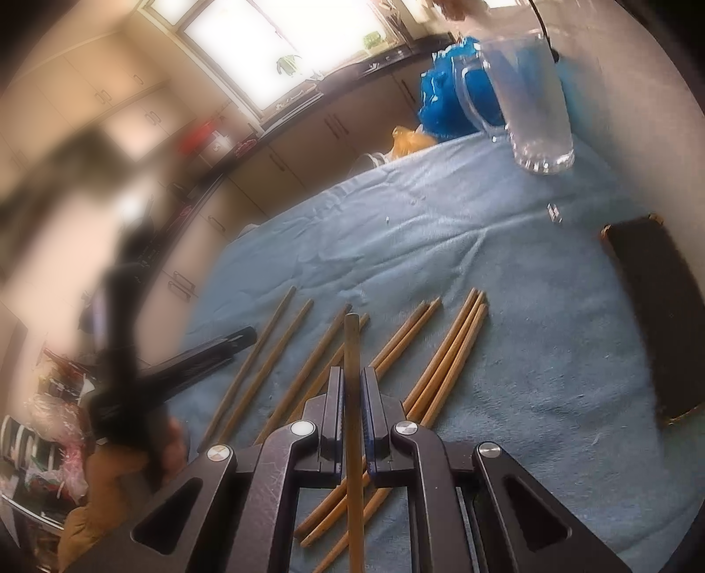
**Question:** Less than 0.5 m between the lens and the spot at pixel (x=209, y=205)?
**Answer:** No.

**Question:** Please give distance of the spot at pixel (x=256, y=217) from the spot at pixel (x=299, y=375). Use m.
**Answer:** 1.55

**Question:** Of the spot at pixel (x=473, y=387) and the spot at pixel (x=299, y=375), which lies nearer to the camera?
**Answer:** spot at pixel (x=473, y=387)

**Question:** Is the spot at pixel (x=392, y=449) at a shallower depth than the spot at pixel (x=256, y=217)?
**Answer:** Yes.

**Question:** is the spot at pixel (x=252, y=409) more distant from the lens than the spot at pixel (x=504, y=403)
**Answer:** Yes.

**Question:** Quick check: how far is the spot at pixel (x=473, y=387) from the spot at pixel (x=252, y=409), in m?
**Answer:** 0.21

